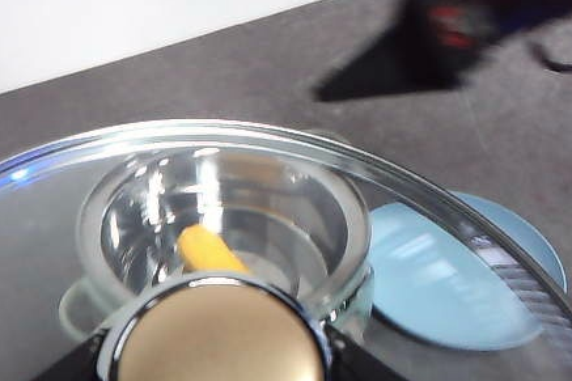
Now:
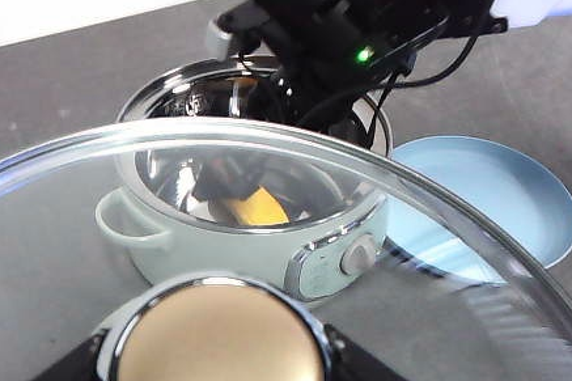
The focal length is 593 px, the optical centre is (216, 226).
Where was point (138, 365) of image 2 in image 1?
moved
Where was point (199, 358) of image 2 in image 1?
moved
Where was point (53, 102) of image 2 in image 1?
hidden
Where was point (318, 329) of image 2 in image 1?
on the gripper
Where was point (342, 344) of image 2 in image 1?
on the gripper
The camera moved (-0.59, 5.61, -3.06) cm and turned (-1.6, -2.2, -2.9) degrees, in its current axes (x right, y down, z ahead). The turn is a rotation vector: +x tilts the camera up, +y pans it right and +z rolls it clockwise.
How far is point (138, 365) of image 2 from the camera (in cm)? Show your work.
Same point in image 1: it moved, so can't triangulate
Depth by eye ≈ 10.2 cm
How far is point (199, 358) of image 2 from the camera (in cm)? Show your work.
Same point in image 1: it moved, so can't triangulate
Depth by eye ≈ 10.1 cm
